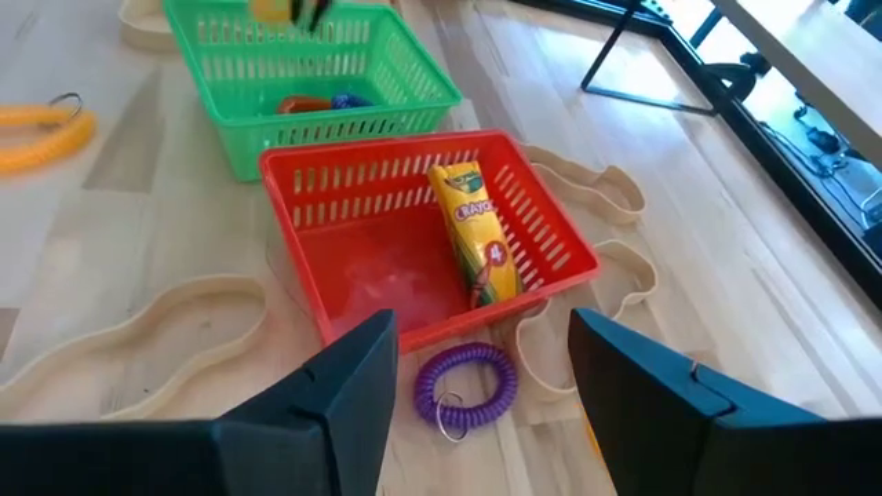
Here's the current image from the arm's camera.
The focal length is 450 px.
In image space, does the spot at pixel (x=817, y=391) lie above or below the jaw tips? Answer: below
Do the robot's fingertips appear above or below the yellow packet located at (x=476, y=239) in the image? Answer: below
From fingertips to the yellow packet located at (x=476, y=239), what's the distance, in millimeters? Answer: 148
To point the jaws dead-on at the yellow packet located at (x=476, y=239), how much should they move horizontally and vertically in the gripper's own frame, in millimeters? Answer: 4 to the right / 30 down
